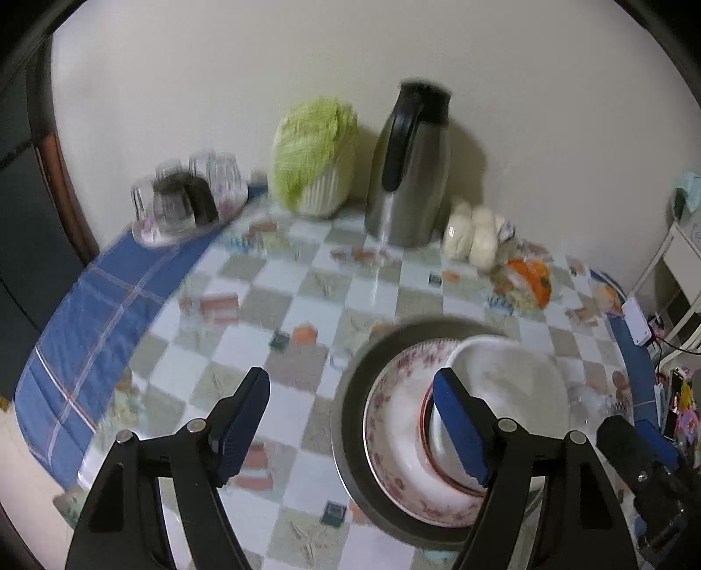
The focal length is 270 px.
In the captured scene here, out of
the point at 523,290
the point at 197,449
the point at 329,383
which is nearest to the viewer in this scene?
the point at 197,449

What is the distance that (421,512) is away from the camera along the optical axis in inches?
6.03

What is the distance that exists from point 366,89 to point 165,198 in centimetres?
41.1

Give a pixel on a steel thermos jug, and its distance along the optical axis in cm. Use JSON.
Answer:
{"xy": [412, 167], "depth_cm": 35.2}

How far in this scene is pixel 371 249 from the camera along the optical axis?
17.14 inches

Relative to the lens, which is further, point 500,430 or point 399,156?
point 399,156

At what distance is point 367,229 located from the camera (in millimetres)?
465

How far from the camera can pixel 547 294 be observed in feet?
1.218

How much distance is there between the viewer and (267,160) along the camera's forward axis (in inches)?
20.64

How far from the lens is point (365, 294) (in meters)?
0.368

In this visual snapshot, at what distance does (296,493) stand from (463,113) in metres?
0.602

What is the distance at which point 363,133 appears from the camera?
445 mm

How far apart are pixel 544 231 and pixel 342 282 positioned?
48.2 centimetres

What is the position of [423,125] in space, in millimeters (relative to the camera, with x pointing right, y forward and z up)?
(102, 306, 245)

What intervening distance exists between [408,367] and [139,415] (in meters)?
0.309

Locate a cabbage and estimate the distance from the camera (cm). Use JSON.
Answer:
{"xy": [313, 158], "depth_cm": 36.5}

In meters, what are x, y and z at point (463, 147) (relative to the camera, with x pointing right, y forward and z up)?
(0.217, 0.417, 0.291)

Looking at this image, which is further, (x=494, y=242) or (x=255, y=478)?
(x=494, y=242)

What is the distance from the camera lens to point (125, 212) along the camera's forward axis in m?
0.597
